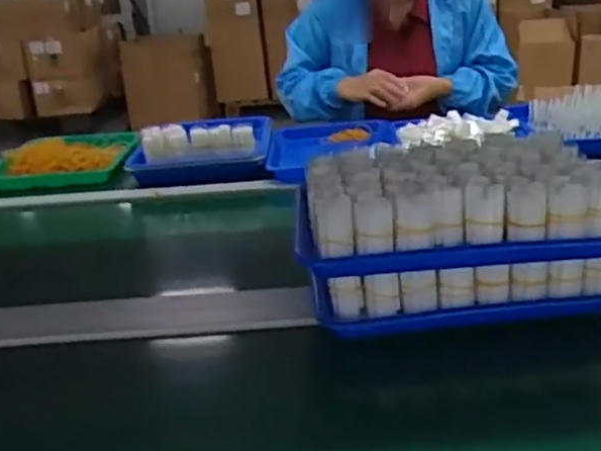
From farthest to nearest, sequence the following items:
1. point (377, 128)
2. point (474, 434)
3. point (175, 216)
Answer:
point (377, 128)
point (175, 216)
point (474, 434)

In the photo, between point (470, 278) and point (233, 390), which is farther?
point (233, 390)

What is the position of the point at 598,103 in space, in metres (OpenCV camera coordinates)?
(0.573, -0.234, 1.353)

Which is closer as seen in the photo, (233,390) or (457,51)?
(233,390)

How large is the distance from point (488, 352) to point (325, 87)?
0.958 metres

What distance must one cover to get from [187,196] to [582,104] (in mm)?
766

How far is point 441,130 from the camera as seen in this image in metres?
1.282

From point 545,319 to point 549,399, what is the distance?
82 millimetres

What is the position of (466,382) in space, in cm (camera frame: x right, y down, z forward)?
(17.8, 16.9, 76.4)

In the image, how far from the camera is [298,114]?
5.464 feet

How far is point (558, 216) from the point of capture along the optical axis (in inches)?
25.85

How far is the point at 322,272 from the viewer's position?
669 millimetres

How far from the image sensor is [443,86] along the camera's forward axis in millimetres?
1514

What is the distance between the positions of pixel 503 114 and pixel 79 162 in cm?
81.5

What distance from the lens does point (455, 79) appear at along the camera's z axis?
60.77 inches

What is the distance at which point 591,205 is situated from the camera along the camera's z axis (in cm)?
65.3

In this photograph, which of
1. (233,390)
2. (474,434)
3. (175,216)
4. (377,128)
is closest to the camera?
(474,434)

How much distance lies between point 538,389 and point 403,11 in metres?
1.042

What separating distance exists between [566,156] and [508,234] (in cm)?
13.9

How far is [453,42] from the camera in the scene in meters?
1.557

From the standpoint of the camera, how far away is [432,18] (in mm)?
1556

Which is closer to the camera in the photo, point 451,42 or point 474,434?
point 474,434

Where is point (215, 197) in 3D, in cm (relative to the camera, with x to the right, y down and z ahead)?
(-15.1, -5.0, 128.9)
